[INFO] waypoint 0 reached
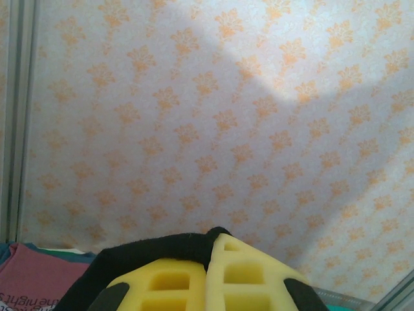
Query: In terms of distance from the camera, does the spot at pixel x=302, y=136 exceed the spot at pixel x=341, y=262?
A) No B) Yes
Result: A
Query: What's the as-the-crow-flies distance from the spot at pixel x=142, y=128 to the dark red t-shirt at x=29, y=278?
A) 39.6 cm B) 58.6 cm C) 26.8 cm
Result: A
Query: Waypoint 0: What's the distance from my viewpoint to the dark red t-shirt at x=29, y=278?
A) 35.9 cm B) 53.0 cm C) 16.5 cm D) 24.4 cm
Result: B
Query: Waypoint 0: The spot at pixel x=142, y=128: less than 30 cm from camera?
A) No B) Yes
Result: A
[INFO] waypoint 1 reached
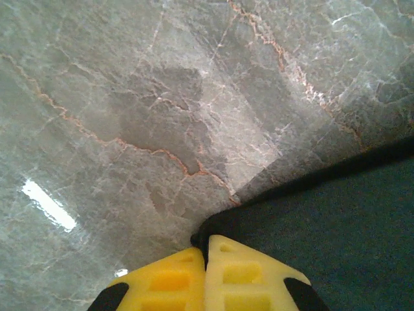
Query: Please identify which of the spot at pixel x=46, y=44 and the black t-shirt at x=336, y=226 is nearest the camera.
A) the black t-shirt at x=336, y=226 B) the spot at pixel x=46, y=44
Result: B
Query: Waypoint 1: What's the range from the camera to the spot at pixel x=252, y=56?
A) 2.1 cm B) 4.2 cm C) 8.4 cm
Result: C
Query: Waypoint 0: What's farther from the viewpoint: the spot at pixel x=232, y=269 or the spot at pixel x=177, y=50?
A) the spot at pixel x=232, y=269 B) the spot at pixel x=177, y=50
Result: B
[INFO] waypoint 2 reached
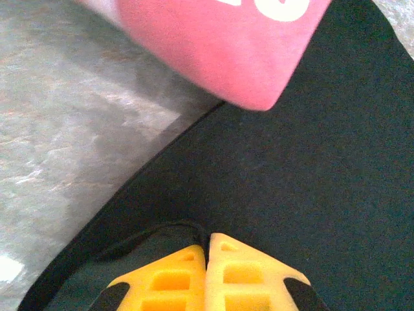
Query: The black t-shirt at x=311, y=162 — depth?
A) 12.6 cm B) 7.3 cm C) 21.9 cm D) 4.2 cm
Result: C
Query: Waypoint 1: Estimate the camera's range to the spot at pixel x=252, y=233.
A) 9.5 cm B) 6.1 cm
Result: A
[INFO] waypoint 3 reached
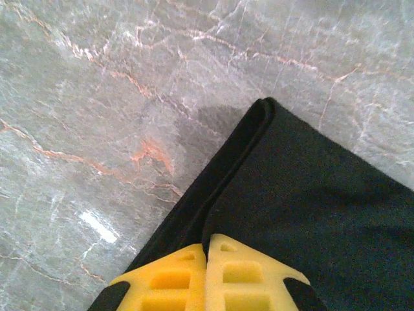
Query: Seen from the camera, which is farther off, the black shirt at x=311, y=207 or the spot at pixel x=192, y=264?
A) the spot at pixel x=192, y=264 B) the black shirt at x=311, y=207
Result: B
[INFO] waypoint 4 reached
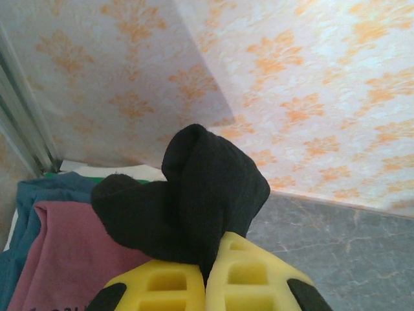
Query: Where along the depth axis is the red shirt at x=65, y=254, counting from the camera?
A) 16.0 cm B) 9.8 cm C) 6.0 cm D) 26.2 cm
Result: D
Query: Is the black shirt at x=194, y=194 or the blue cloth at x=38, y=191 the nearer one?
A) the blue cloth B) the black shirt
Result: B
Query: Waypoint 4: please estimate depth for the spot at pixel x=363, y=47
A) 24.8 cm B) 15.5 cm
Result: A
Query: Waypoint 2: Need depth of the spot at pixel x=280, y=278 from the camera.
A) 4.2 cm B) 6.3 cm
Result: B
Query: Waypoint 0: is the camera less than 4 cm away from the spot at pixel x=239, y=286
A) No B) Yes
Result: A
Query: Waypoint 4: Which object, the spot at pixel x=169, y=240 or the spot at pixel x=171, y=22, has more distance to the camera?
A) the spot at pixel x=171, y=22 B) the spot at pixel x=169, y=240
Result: A
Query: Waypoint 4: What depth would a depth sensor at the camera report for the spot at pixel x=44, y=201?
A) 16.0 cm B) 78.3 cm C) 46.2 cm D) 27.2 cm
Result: D
